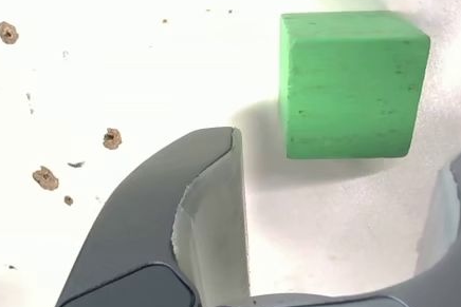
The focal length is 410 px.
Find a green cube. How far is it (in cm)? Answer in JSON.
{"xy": [351, 82], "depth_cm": 12.2}
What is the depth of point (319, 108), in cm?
12.6
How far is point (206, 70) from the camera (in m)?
0.161
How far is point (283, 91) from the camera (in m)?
0.136
